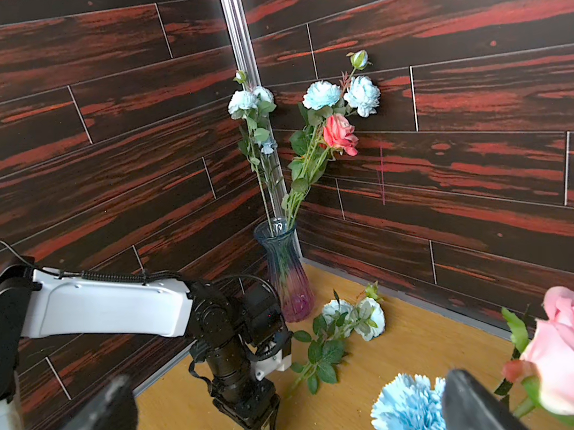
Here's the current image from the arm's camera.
1. How much does the wrist need to advance for the fingertips to be even with the blue carnation at 411,419?
2.8 inches or so.
2. how much do we shift the wrist sideways to center the fingers on the blue carnation at 411,419
I'd say 3.0 inches to the right.
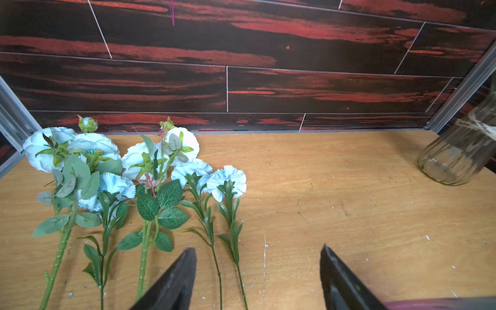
3. How much does the wrist need to advance for the fingertips to be even with the pale blue flowers at 118,183?
6.0 inches or so.
4. how much do we shift the wrist sideways to center the fingers on the pale blue flowers at 118,183
I'd say 8.0 inches to the left.
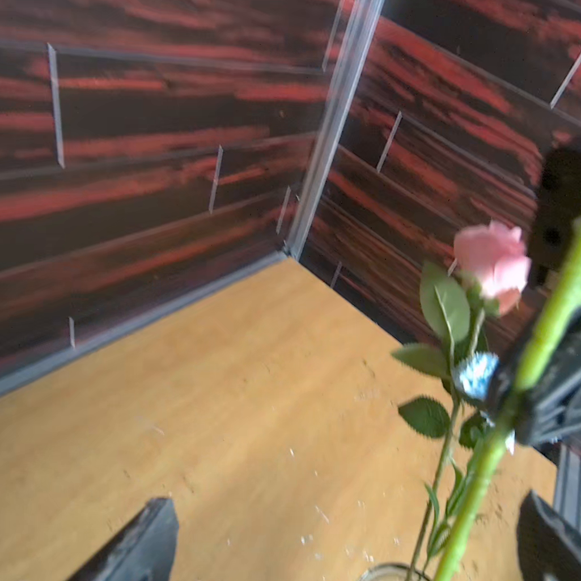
5. How much does the wrist need to advance for the fingertips to be even with the pink rose at 493,271?
7.1 inches or so.
6. how much do we shift the wrist sideways to center the fingers on the pink rose at 493,271
I'd say 4.2 inches to the right.
